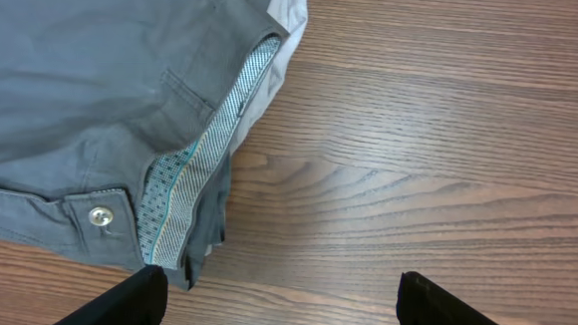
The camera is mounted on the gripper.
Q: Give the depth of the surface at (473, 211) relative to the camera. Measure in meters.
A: About 0.296 meters from the camera.
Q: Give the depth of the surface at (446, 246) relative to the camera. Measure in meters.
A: About 0.298 meters from the camera.
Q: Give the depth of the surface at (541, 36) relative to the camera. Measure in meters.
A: About 0.289 meters from the camera.
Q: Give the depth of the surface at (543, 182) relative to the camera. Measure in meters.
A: About 0.293 meters from the camera.
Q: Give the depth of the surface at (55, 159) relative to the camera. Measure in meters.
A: About 0.203 meters from the camera.
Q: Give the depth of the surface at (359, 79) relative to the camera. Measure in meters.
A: About 0.296 meters from the camera.
